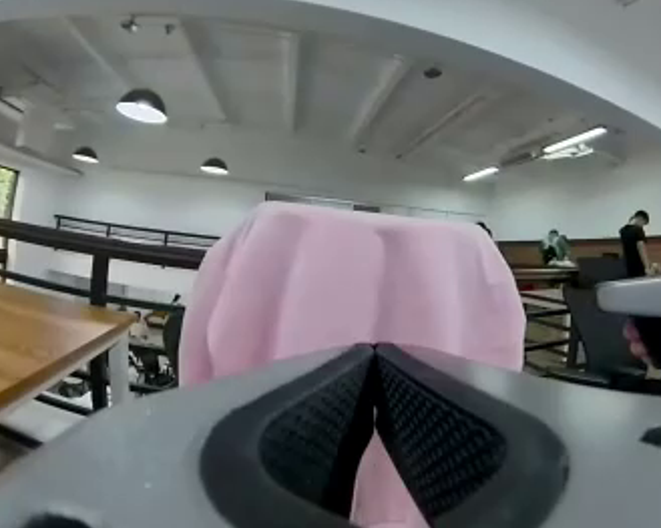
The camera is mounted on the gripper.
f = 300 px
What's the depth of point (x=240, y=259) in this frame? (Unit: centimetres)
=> 30.0 cm
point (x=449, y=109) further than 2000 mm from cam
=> Yes
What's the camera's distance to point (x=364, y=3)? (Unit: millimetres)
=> 1131 mm
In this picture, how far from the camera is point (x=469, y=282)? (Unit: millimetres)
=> 309 mm
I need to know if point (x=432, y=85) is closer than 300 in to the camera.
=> Yes
